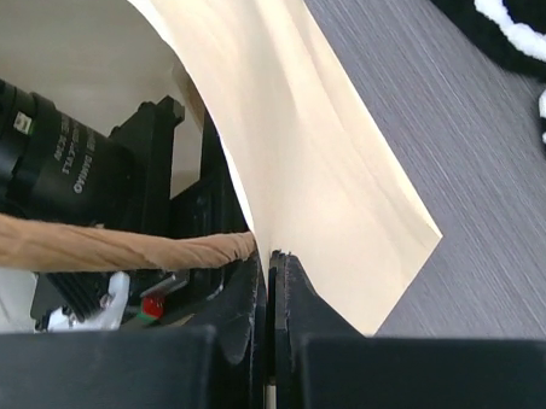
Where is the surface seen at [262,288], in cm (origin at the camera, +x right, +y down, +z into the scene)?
(-0.2, 2.0, 11.0)

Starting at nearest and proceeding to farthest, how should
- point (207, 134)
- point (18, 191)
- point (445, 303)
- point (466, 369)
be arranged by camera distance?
point (466, 369) < point (18, 191) < point (207, 134) < point (445, 303)

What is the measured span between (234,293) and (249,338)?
0.086 feet

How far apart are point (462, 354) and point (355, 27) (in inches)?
17.76

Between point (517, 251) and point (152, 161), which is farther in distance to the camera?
point (517, 251)

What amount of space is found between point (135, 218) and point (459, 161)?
1.107 feet

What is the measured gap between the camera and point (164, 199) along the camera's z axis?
0.175 metres

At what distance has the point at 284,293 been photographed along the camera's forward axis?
0.349ft

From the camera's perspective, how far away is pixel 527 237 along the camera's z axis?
1.350ft

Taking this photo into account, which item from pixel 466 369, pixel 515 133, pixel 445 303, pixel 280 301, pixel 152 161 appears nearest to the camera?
pixel 466 369

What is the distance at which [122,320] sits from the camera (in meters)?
0.161

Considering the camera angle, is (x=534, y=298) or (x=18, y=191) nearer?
(x=18, y=191)

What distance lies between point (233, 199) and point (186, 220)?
2.1 cm

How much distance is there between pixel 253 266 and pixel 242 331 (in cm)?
4.4

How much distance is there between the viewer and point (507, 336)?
0.394 m

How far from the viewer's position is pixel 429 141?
0.424 m

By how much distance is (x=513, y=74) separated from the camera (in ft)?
1.452

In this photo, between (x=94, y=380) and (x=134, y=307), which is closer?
(x=94, y=380)

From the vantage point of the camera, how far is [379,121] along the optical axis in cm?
42.6

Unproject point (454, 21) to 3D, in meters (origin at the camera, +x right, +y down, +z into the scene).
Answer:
(0.173, -0.175, 0.445)

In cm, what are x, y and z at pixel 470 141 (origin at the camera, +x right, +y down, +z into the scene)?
(18.0, -5.7, 42.6)

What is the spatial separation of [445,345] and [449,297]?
0.395 meters

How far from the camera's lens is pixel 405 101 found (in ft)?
1.414
